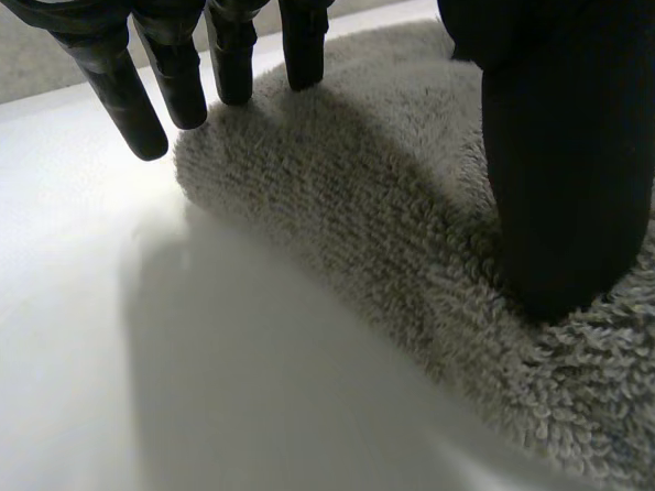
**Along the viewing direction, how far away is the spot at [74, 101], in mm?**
540

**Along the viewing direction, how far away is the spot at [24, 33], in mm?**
553

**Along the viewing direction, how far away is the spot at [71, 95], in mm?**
559

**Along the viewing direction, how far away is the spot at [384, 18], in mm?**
664

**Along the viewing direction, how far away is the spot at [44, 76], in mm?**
582

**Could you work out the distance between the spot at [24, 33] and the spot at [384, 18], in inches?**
19.5

